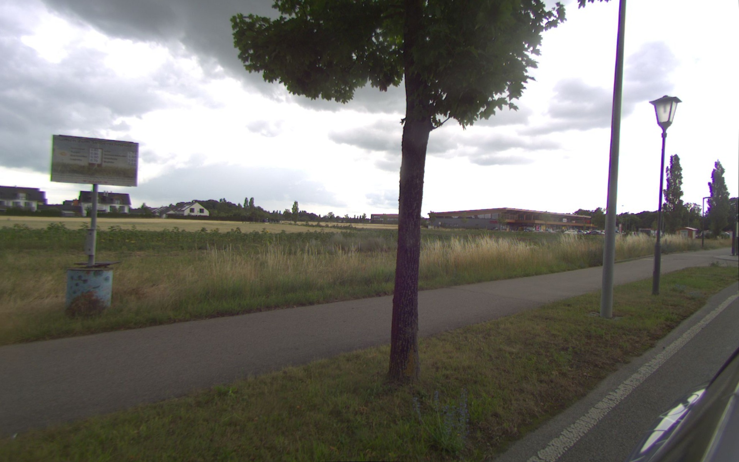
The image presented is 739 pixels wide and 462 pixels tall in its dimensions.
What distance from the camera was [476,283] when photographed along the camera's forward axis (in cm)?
1046

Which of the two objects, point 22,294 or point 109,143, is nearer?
point 109,143

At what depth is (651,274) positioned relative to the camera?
493 inches

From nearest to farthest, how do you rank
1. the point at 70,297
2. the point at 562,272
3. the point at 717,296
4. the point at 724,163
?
the point at 70,297, the point at 717,296, the point at 562,272, the point at 724,163

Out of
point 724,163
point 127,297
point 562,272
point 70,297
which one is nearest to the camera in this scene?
point 70,297

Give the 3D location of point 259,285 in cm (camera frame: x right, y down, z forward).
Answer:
(-230, 124, 833)

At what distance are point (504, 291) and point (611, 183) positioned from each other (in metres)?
3.44

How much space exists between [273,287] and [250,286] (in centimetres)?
49

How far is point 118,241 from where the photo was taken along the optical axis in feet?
69.1

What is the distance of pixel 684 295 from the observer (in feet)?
26.9

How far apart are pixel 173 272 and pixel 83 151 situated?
208 inches

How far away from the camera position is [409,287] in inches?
360

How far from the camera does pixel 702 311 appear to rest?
6.94 meters

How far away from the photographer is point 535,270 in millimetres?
12944

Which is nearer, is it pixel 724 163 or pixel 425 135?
pixel 425 135

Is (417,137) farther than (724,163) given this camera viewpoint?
No

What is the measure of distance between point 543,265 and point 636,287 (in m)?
4.36

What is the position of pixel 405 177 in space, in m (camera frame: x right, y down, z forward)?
(0.37, -0.41, 3.38)

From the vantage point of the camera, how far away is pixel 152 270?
965 centimetres

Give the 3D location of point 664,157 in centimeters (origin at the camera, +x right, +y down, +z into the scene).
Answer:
(646, -143, 823)

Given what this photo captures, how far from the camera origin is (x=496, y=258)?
12.6 meters

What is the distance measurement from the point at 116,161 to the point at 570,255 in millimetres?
16490

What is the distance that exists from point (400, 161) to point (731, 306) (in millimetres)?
8099
